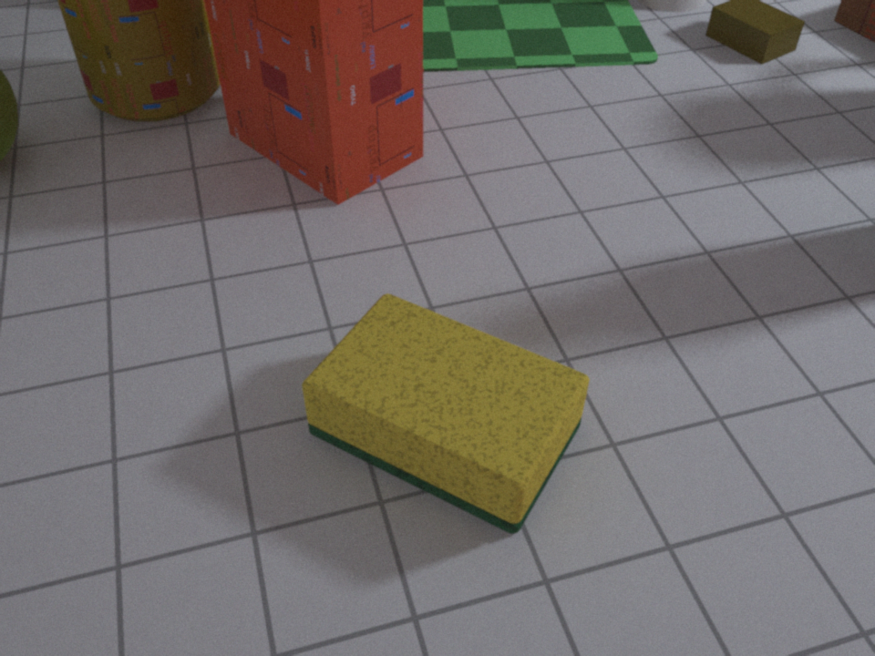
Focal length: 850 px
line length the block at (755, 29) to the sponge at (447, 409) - 0.38 metres
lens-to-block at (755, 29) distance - 0.55 metres
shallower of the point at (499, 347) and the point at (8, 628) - the point at (8, 628)
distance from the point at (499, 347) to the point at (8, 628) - 0.20 metres
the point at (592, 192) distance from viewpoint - 0.45 metres
